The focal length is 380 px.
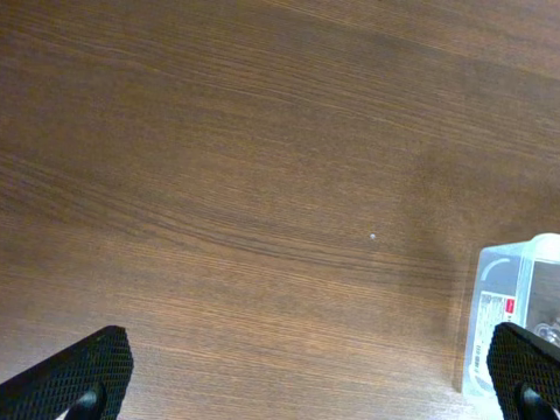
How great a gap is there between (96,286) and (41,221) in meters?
0.084

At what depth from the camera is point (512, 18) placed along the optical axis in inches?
16.91

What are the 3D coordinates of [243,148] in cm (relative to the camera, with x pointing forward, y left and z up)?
(40.1, 3.7, 6.4)

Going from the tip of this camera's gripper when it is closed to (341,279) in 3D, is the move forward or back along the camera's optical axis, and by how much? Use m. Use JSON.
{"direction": "forward", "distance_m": 0.293}

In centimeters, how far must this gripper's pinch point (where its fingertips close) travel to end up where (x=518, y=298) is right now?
27.7

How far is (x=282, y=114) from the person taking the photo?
16.02 inches

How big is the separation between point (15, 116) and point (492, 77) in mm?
515

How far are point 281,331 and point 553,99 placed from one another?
0.411m

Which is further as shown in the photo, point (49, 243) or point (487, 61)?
point (487, 61)

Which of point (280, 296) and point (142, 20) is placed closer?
point (280, 296)

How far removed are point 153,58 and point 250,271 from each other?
0.803 feet

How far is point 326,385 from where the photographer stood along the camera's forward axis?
376 mm

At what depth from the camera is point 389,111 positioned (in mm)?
411

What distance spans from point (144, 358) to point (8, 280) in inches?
5.83

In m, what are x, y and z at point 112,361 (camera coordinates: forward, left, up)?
(0.090, 0.038, -0.035)

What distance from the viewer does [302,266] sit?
0.389 metres

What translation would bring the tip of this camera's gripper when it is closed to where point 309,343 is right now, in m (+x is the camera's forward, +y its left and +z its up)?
(0.285, -0.023, -0.101)

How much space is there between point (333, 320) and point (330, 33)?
0.313 metres

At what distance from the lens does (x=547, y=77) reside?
0.422 metres

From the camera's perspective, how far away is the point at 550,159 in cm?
41.0

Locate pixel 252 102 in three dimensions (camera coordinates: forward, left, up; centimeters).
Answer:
(40.8, 2.8, 11.5)

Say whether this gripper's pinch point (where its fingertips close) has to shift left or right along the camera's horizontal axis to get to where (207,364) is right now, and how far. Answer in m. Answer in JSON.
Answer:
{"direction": "left", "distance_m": 0.078}

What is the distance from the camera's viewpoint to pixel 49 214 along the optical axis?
389 millimetres

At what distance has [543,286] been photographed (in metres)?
0.391
